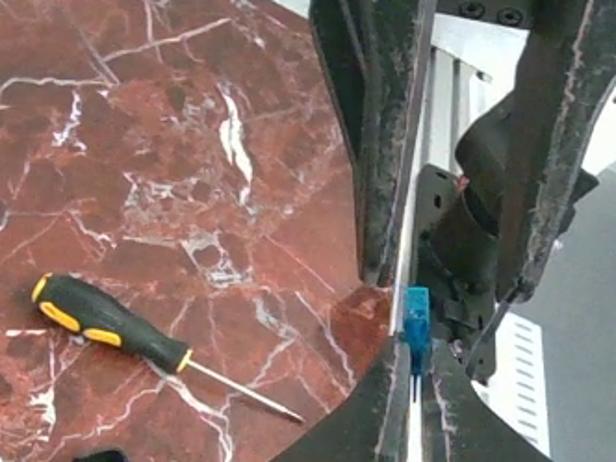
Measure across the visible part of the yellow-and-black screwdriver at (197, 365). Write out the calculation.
Physical size ~ 15.7 cm
Endpoints: (35, 285), (303, 418)
Size in pixels = sqrt((303 - 35)**2 + (418 - 285)**2) = 299 px
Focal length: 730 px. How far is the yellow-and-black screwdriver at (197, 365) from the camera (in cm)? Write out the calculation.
Depth = focal length * physical size / size in pixels = 730 * 15.7 / 299 = 38.3 cm
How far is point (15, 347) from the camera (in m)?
0.359
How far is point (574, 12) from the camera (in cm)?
13.3
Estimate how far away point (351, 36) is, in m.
0.145
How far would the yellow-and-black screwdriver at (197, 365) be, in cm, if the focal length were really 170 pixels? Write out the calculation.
Depth = focal length * physical size / size in pixels = 170 * 15.7 / 299 = 8.9 cm
